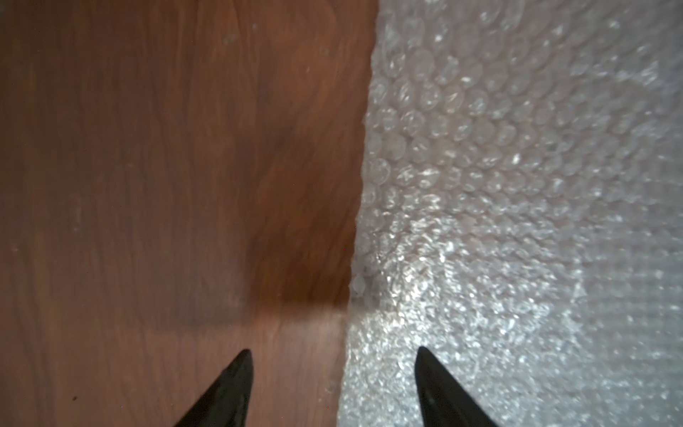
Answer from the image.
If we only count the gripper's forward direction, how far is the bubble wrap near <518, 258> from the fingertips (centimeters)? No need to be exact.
about 3 centimeters

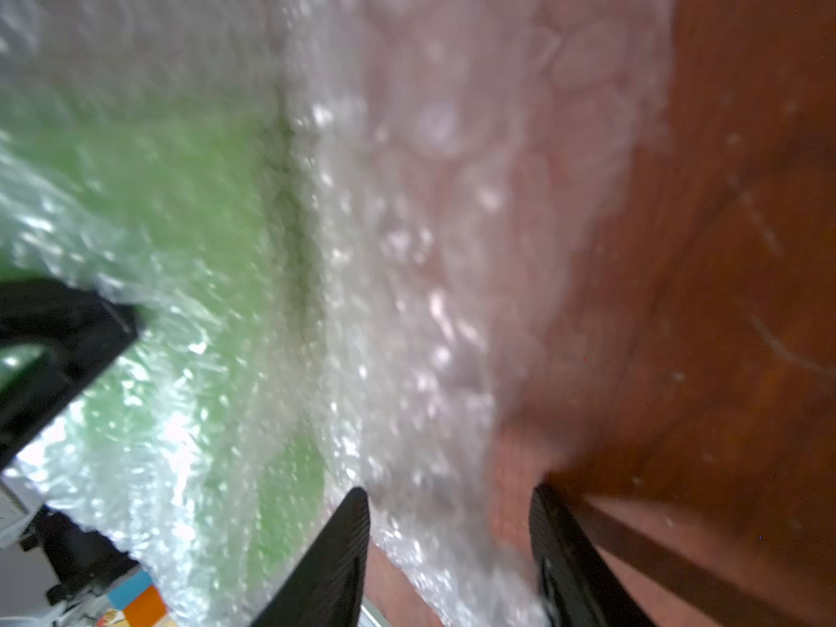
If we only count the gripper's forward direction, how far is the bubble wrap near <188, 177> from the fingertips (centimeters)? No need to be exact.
about 2 centimeters

